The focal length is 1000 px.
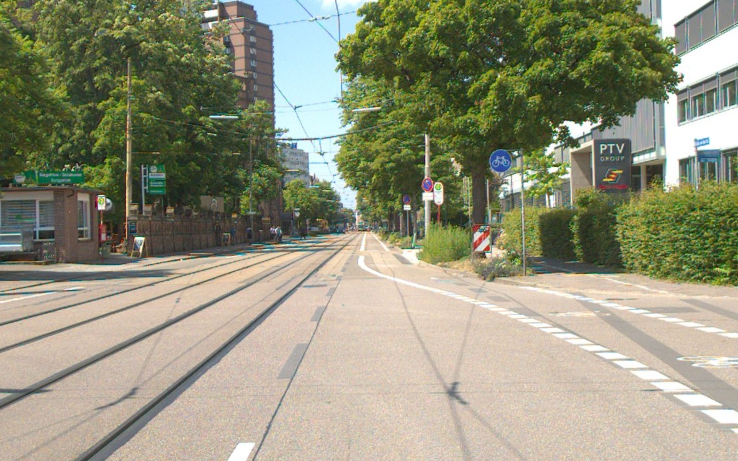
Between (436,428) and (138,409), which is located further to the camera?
(138,409)

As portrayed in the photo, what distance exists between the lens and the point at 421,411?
806 cm

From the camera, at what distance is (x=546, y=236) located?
3932cm

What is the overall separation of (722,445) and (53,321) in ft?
45.3

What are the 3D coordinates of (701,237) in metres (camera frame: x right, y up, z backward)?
(7.05, -0.13, -21.49)

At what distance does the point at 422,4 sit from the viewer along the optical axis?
3128 cm

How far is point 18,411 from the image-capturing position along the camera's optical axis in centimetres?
864

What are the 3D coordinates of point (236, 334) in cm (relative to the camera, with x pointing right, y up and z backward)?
(-195, -146, -1468)

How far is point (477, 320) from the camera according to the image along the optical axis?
15.5 m

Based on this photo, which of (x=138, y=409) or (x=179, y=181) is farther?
(x=179, y=181)

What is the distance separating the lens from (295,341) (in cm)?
1340

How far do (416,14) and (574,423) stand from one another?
24578mm

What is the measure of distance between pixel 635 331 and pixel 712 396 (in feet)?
16.4

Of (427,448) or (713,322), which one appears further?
(713,322)

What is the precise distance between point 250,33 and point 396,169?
45249 millimetres

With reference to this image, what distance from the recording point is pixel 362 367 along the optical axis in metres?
10.7

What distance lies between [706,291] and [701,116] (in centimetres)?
2737

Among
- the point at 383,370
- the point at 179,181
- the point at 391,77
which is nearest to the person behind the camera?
the point at 383,370

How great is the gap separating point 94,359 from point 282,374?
300 centimetres

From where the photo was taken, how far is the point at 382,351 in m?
12.2

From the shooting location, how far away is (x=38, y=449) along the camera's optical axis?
7037 millimetres

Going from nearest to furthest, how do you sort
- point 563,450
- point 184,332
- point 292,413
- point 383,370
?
point 563,450 < point 292,413 < point 383,370 < point 184,332

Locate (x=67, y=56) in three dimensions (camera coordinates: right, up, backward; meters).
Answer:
(-20.56, 11.31, -67.76)
